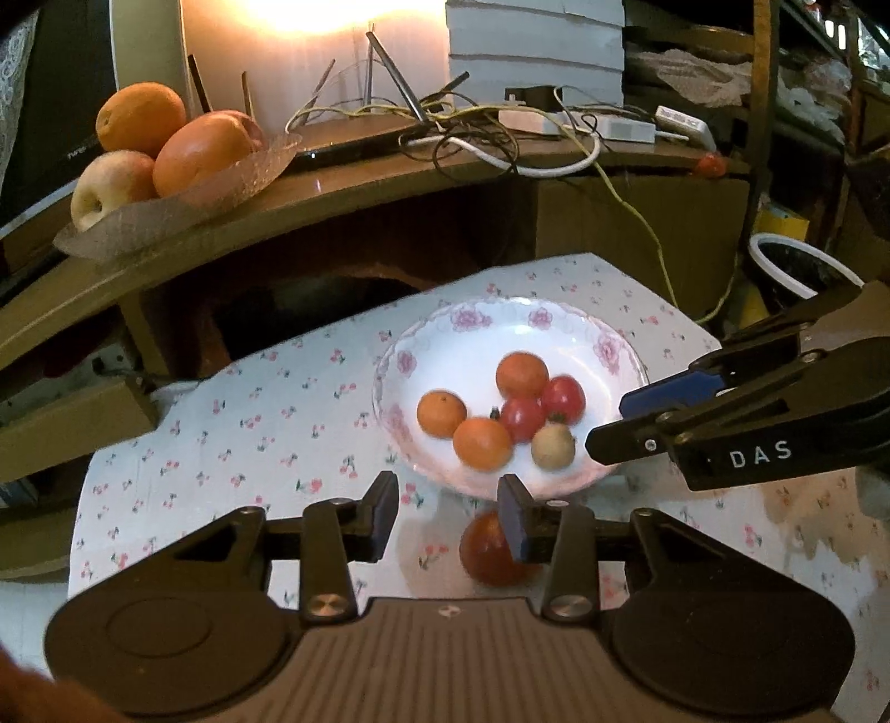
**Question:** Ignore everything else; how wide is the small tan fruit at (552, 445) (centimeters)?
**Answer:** Close to 2.6 cm.

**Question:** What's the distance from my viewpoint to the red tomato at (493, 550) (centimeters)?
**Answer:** That's 18.2 cm.

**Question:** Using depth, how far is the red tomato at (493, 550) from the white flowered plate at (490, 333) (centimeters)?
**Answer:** It's about 18.9 cm.

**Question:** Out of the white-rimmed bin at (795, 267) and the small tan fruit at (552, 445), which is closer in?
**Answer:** The closer one is the small tan fruit.

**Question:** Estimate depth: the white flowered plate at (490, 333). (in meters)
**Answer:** Somewhere near 0.329 m.

